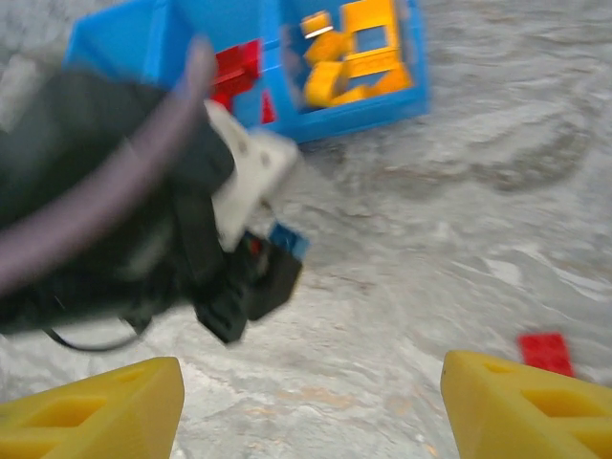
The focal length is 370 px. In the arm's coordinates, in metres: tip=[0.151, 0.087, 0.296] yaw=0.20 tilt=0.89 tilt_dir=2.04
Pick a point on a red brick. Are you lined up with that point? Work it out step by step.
Red brick: at (545, 352)
Going straight down, the gripper lands at: (408, 383)
Gap right in the picture ≈ 0.114 m
Gap up in the picture ≈ 0.021 m
Picture right, in the arm's axes = (cos(yaw), sin(yaw)) = (cos(0.20), sin(0.20)) = (0.980, 0.199)
Picture up, in the arm's axes = (-sin(yaw), cos(yaw)) = (-0.199, 0.980)
Move = gap right × picture right + gap up × picture up = 0.114 × (0.980, 0.199) + 0.021 × (-0.199, 0.980) = (0.108, 0.043) m
Goal = tip + move = (0.151, 0.087) + (0.108, 0.043) = (0.259, 0.130) m
Length of the move = √(0.108² + 0.043²) = 0.116 m
Lined up (within 0.02 m)? 0.116 ≥ 0.02, so no
